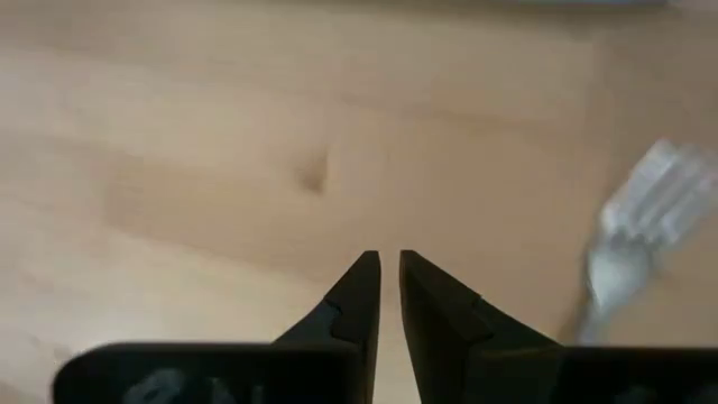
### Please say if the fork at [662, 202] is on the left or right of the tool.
From what I can see, right.

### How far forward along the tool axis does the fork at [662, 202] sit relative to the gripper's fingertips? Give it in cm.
That'd be 3.4cm.

